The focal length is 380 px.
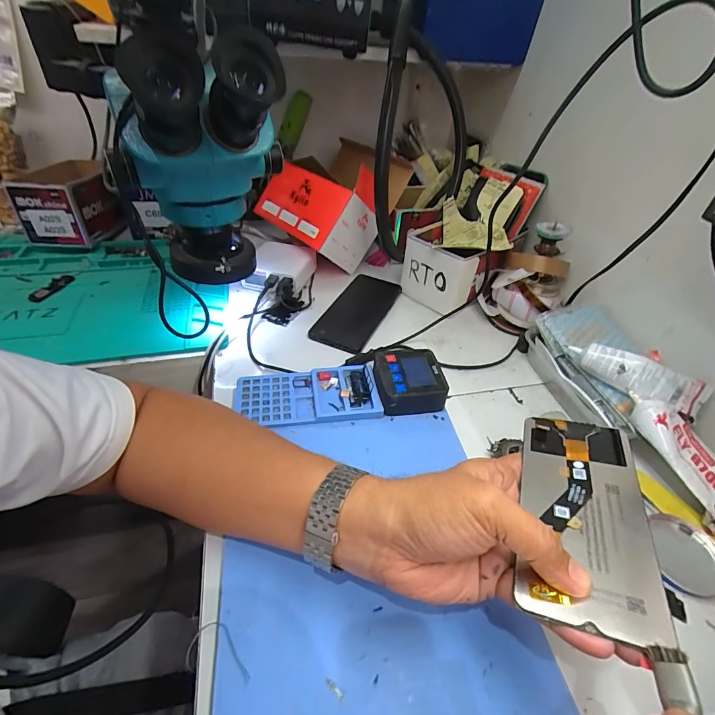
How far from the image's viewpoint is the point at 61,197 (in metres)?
0.57

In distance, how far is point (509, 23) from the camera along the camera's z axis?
60.1 cm

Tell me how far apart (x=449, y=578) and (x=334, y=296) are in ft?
1.35

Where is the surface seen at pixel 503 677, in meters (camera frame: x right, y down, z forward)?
(0.095, 0.208, 0.250)

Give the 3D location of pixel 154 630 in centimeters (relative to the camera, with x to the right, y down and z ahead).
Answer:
(-21.0, 28.2, 39.6)

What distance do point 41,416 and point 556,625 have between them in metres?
0.31

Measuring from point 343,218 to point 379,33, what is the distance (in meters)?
0.35

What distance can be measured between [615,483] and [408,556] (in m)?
0.15

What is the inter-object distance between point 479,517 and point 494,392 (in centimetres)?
27.1

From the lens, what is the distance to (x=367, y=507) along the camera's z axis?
23.0cm

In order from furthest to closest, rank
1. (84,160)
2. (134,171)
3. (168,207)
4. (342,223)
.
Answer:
(84,160) → (342,223) → (168,207) → (134,171)

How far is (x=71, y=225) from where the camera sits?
594mm

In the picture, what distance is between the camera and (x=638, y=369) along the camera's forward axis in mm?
397

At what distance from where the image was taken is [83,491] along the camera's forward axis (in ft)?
1.00

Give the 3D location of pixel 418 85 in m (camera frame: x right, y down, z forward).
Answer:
(0.117, -0.515, 0.729)

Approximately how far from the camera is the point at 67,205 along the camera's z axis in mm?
577

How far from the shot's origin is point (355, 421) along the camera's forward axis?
39.3cm

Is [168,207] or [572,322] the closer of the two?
[168,207]

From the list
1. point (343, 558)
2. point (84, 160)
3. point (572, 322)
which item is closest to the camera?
point (343, 558)

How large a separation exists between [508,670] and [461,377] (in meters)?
0.28

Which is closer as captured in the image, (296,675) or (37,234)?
(296,675)

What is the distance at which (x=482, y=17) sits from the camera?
1.849 feet

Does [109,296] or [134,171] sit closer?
[134,171]
